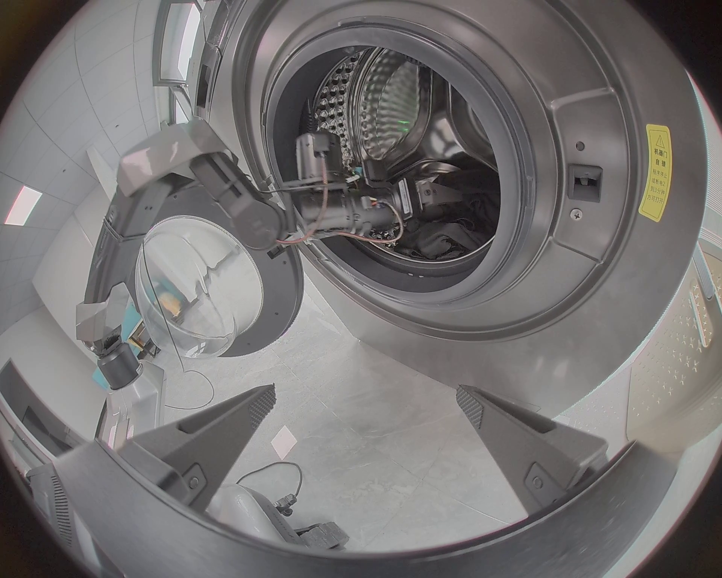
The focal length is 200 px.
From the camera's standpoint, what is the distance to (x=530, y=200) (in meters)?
0.095

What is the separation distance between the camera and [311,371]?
25.45 inches

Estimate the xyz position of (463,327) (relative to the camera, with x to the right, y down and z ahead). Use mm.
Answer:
(134, 53, 237)

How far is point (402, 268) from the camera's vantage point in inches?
12.59

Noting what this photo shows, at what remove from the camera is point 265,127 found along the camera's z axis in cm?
19.3

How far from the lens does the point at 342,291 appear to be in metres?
0.416

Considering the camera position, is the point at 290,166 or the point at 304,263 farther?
the point at 304,263

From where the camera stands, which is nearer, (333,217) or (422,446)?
(333,217)

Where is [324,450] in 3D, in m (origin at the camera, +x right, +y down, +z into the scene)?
(-0.102, 0.436, 0.424)

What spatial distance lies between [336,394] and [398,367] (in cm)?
20.7

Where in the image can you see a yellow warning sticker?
[656, 172]

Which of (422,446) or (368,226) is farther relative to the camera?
(422,446)

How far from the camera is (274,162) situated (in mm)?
234

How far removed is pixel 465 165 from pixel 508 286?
0.307 metres

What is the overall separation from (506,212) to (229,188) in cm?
25.7

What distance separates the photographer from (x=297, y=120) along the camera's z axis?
19.8cm

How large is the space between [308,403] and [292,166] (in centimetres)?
63.2

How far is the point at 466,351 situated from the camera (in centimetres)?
26.7
